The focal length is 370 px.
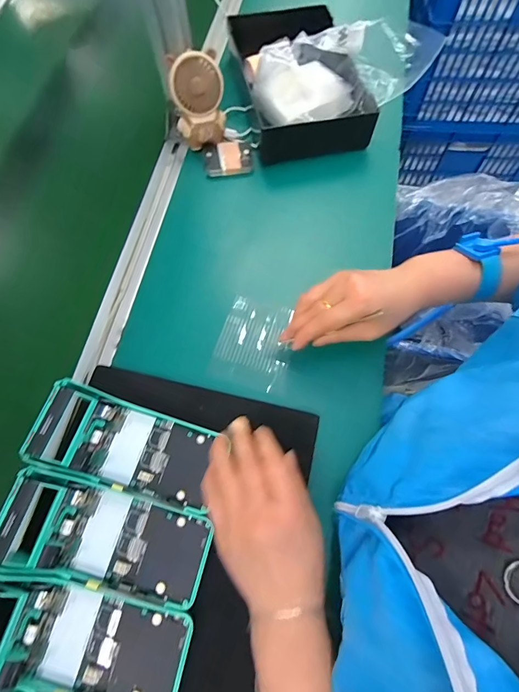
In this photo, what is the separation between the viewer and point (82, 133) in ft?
2.132

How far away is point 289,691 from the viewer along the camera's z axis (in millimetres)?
249

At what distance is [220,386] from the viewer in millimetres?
411

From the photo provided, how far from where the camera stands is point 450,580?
0.201m

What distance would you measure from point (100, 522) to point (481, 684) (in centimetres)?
30.7

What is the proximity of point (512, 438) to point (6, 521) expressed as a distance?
0.364 m

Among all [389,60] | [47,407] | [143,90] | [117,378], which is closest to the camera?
[47,407]

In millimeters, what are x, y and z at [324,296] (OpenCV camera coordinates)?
(65, -49, 372)

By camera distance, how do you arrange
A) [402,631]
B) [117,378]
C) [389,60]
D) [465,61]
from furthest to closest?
[465,61] → [389,60] → [117,378] → [402,631]

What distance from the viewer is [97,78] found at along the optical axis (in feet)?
2.028

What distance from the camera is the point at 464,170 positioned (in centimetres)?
113.8

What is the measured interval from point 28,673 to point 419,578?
32.0cm

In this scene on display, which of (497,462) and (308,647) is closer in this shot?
(497,462)

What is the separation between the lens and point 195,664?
0.297 metres

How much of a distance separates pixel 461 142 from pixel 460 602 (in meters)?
1.203

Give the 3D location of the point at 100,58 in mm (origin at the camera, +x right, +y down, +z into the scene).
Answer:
(-256, -463, 604)

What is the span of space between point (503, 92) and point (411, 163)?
26.1cm

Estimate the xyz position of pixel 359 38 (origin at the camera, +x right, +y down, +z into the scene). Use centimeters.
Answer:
(12.9, -39.7, 48.3)

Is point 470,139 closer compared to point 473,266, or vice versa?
point 473,266

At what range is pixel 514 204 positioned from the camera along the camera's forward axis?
2.159ft

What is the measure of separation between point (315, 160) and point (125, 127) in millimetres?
374

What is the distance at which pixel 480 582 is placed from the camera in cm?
19.3

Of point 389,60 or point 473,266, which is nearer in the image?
point 473,266
